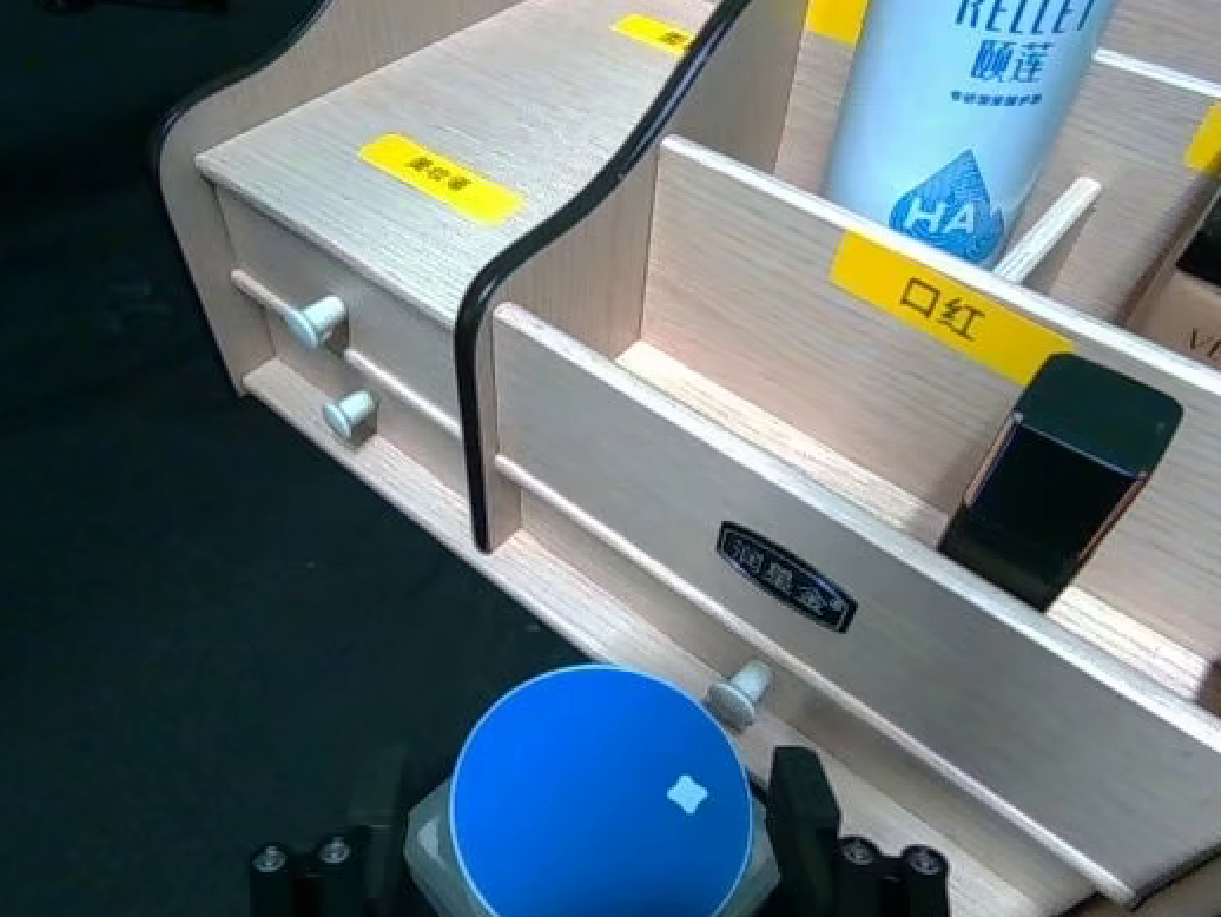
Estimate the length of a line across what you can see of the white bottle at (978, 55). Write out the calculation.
Real size ≈ 4.3 cm
Edge pixels: (868, 7), (1073, 97)
Size in pixels = √((1073 - 868)² + (97 - 7)²) = 224 px
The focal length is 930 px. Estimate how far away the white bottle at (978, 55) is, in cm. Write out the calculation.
Distance from the camera = focal length × real size / size in pixels = 930 × 4.3 / 224 = 17.9 cm
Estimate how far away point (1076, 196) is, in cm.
20.5
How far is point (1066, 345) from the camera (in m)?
0.173
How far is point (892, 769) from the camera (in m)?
0.202
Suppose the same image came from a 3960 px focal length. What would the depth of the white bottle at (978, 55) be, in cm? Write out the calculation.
Distance from the camera = focal length × real size / size in pixels = 3960 × 4.3 / 224 = 76.0 cm
